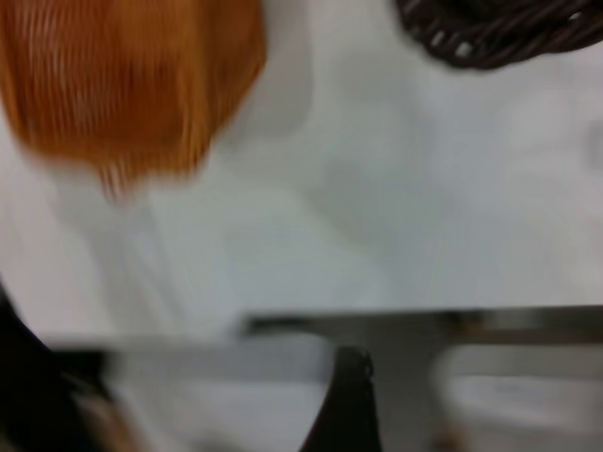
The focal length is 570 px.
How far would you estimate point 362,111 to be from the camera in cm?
33.9

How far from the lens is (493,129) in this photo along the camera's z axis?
29.6cm

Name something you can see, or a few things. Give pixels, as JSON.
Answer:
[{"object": "brown basket", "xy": [122, 74]}]

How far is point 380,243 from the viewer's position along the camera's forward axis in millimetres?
367

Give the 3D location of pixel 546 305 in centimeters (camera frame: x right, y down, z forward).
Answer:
(13.5, 4.0, 31.2)

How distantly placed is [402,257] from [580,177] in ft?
0.381

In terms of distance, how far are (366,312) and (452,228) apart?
0.317 feet

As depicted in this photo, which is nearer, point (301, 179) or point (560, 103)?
point (560, 103)

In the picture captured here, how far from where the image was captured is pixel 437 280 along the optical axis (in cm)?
35.1

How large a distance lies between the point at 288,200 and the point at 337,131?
0.232 ft

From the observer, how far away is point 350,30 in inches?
12.67

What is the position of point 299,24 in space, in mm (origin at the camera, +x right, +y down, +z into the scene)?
(2, -121, 337)

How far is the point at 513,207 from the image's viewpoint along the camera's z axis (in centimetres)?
30.4

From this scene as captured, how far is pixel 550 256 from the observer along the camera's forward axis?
0.301m

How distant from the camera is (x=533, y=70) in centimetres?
27.4

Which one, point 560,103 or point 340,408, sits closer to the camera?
point 340,408

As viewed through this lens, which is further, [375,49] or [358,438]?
[375,49]

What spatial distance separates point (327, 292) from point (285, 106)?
13.6cm
